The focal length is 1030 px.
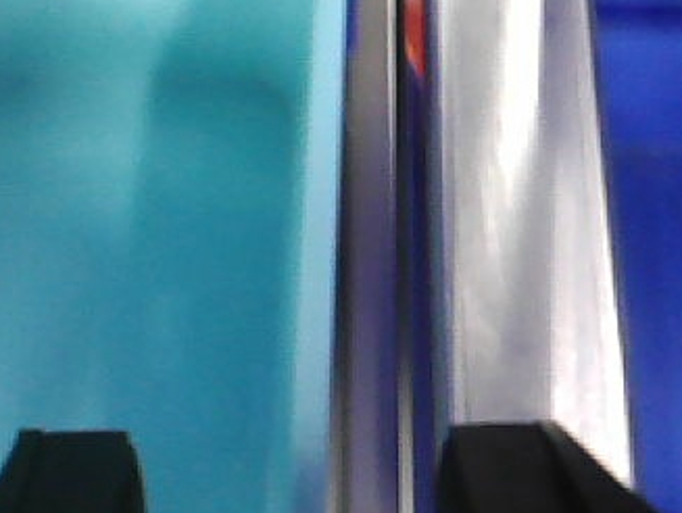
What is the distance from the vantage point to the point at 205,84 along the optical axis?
23.4cm

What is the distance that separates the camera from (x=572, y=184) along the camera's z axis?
0.242 metres

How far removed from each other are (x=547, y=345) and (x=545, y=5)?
9.1 cm

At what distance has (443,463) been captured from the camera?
11.3 cm

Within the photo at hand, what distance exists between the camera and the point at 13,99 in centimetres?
22.4

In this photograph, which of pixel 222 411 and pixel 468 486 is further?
pixel 222 411

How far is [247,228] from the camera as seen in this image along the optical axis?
0.244 metres

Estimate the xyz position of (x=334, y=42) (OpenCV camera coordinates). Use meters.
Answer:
(-0.001, -0.034, 0.165)

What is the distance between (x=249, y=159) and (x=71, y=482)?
15.4cm

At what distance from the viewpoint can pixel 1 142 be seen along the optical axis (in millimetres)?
230

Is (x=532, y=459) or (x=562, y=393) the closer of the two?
(x=532, y=459)

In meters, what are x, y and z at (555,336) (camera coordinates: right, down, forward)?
(0.046, 0.017, 0.229)

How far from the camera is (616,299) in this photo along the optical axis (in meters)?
0.228

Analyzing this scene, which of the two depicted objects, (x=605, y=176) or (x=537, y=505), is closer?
(x=537, y=505)

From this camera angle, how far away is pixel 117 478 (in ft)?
0.335

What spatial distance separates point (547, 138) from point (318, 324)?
120mm

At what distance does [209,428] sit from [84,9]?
0.315ft

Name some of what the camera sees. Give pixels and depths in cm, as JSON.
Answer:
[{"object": "steel shelf rail", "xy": [509, 165], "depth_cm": 24.7}]
